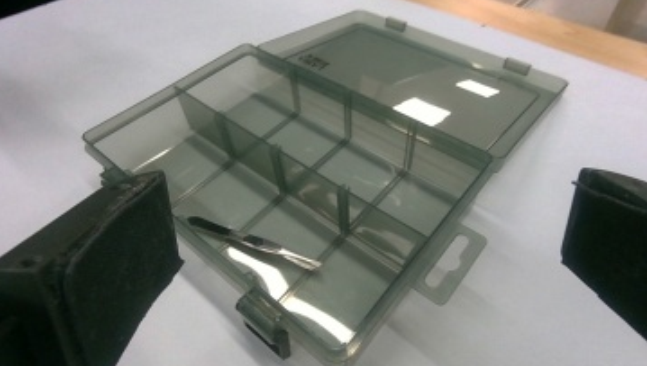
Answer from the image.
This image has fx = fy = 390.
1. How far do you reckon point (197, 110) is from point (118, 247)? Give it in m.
~0.204 meters.
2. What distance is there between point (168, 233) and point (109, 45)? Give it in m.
~0.379 meters.
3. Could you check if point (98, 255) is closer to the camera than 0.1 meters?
Yes.
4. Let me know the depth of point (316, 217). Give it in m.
~0.231 meters.
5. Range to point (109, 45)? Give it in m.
~0.389 meters.
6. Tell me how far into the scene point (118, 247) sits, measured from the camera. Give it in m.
~0.069 meters.
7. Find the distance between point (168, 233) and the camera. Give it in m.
~0.085 meters.
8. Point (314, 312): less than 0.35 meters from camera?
Yes.
